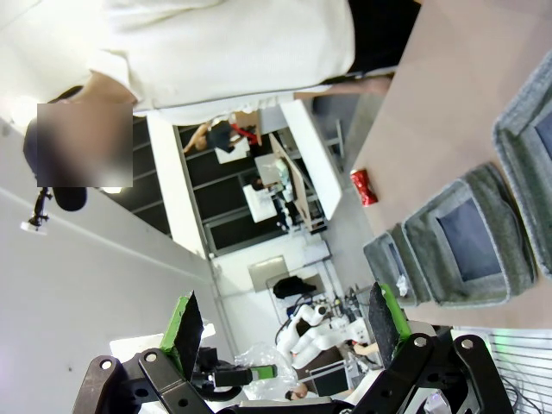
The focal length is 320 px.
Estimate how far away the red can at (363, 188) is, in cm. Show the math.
True size ≈ 12.0 cm
Edge pixels: (356, 170), (370, 204)
Size in the image = √((370 − 356)² + (204 − 170)²) = 37 px
Distance = focal length × true size / size in the image = 320 × 12.0 / 37 = 103.8 cm
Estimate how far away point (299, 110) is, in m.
2.318
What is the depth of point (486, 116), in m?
0.411
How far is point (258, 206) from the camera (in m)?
5.100
